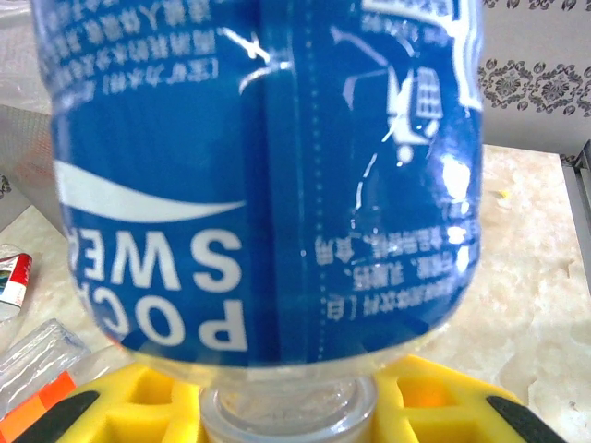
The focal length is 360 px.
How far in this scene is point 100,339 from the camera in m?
0.373

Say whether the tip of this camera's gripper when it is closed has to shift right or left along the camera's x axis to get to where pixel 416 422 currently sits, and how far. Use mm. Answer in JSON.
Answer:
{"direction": "right", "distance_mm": 19}

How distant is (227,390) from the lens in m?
0.061

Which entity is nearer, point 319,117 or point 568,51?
point 319,117

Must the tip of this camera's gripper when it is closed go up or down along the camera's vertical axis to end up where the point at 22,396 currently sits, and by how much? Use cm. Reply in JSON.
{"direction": "down", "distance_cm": 11.1}

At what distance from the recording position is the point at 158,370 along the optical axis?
0.204 feet

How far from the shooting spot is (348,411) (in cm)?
5.9

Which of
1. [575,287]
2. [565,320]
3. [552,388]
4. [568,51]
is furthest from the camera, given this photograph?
[568,51]

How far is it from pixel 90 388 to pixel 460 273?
67 mm

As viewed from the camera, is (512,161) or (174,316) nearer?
(174,316)

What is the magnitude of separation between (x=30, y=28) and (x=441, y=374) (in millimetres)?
276

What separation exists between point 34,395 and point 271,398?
0.309 metres

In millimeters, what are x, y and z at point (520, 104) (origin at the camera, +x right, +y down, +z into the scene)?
(336, -174, 523)

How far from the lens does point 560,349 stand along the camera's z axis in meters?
0.332

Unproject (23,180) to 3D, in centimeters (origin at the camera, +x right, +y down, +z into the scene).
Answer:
(-24.6, -4.1, 33.2)

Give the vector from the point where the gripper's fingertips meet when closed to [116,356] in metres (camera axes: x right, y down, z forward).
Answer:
(-0.158, 0.086, 0.235)

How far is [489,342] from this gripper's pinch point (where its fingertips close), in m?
0.321

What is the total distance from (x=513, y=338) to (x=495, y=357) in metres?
0.030

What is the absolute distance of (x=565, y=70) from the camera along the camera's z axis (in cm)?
47.5

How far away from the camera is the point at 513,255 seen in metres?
0.405

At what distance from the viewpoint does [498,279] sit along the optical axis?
386 mm

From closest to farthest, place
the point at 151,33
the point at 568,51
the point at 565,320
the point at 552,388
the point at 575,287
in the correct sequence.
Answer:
the point at 151,33, the point at 552,388, the point at 565,320, the point at 575,287, the point at 568,51

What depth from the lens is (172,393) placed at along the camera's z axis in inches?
2.54

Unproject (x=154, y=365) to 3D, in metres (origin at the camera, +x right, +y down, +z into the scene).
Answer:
(-0.022, 0.023, 0.060)

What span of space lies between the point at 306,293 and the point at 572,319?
0.413m

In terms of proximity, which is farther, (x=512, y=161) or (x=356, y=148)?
(x=512, y=161)

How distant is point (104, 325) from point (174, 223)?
2.5 cm
